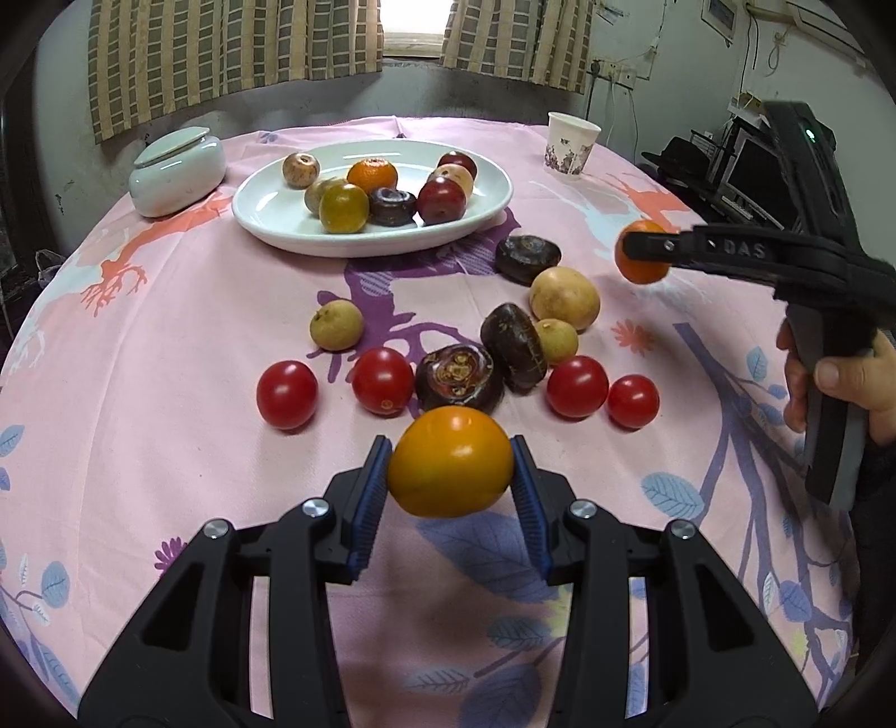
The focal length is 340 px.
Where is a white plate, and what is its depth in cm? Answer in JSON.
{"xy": [269, 208], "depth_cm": 26.8}
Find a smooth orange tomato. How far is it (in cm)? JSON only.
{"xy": [452, 461], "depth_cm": 9.6}
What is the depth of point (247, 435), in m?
0.143
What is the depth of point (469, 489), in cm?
9.5
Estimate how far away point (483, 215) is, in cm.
22.6
